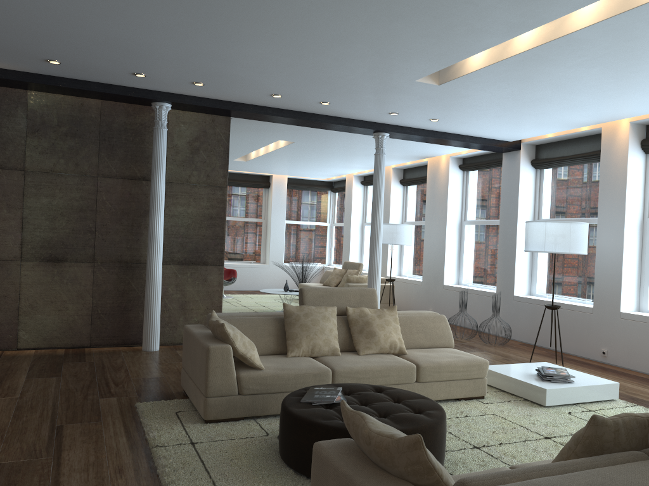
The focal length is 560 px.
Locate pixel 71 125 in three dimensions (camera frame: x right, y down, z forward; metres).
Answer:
(-2.89, -1.34, 6.42)

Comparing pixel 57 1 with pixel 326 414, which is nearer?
pixel 326 414

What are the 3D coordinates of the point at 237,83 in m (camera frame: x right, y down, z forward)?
(-0.92, -1.68, 5.91)

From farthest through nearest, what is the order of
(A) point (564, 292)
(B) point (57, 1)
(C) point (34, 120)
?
(A) point (564, 292), (C) point (34, 120), (B) point (57, 1)

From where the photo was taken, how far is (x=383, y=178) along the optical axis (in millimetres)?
7750

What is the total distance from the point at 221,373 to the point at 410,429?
1.54 m

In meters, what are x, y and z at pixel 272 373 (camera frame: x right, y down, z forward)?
(-0.39, 0.99, 4.25)

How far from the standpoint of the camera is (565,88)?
555 centimetres

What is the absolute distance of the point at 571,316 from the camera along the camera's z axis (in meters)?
7.54

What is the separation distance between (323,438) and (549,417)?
239cm

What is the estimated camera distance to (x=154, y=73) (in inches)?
224

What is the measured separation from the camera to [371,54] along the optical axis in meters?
4.82

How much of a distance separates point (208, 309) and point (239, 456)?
12.4ft

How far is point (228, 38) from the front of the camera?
4577 mm

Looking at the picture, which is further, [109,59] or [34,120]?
[34,120]

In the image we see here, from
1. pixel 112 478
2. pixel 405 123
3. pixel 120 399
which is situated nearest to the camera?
pixel 112 478

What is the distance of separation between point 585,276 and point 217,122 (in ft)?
17.7

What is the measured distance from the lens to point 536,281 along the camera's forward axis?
8.58 meters

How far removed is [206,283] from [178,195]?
3.79ft

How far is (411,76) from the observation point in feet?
17.7

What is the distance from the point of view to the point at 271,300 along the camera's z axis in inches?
482

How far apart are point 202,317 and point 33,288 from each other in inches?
76.5

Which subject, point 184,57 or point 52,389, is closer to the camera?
point 52,389
